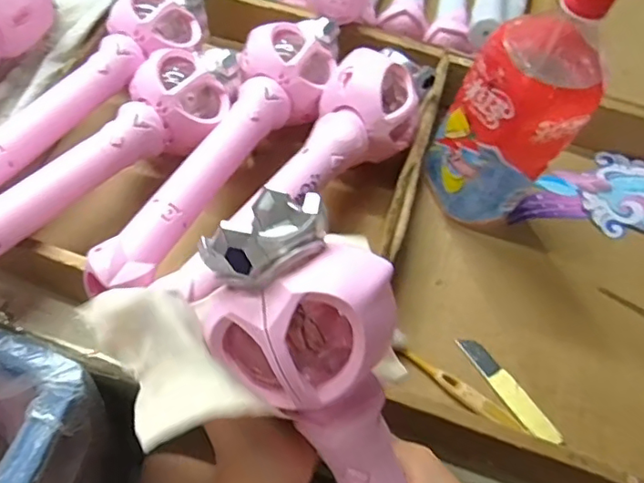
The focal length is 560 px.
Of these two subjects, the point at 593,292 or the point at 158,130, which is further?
the point at 593,292

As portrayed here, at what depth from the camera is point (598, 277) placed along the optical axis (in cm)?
57.7

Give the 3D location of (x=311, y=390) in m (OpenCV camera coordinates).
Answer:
(-0.007, 0.073, 0.276)

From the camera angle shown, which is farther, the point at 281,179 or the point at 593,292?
the point at 593,292

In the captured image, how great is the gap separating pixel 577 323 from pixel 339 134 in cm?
26.9

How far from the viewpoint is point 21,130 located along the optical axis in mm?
439

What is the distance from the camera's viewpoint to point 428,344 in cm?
50.5

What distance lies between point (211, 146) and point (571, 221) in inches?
14.10

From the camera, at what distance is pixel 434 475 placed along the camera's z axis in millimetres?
331

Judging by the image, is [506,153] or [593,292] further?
[593,292]

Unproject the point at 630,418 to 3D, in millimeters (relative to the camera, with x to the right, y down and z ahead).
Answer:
(242, 145, 502)

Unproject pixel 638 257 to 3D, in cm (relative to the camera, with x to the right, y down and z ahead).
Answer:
(29.0, 1.8, 59.8)

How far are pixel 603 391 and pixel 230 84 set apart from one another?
16.61 inches

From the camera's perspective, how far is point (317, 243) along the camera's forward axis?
11.06 inches

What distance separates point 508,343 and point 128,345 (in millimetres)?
339

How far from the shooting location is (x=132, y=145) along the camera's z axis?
1.533 feet

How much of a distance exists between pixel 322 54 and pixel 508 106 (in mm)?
190

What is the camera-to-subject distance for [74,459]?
40.8 centimetres

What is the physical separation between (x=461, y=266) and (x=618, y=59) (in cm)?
49.0

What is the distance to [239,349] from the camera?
0.29 meters

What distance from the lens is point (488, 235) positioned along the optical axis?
57.7cm
